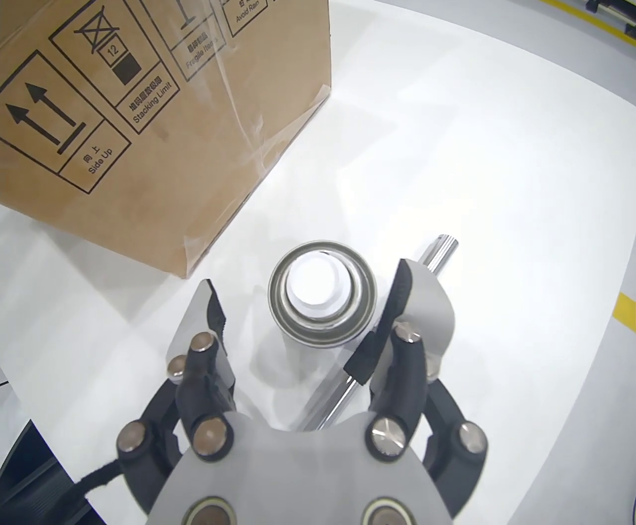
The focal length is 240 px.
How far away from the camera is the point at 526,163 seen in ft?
0.621

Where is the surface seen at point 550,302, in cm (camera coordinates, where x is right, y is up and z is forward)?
(18.0, -2.4, 16.0)

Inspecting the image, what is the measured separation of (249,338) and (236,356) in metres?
0.016

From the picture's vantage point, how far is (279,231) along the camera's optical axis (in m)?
0.207

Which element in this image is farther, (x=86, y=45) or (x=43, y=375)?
(x=43, y=375)

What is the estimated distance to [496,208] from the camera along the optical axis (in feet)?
0.602

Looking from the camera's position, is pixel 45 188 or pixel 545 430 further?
pixel 545 430

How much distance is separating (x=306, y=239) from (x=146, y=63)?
0.469 ft

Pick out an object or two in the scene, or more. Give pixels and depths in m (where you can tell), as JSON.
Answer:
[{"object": "shiny metal rod", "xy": [437, 253], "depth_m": 0.169}, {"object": "white cap", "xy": [322, 299]}]

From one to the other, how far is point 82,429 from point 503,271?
0.353 meters

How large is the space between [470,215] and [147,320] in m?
0.282

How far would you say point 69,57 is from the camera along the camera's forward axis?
78 millimetres

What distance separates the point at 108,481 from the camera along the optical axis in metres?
0.169

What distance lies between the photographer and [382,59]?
24.1 cm

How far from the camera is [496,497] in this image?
137 mm

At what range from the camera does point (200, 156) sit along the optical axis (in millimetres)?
154

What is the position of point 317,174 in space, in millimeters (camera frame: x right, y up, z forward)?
(11, 84, 215)

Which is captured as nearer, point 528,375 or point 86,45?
point 86,45
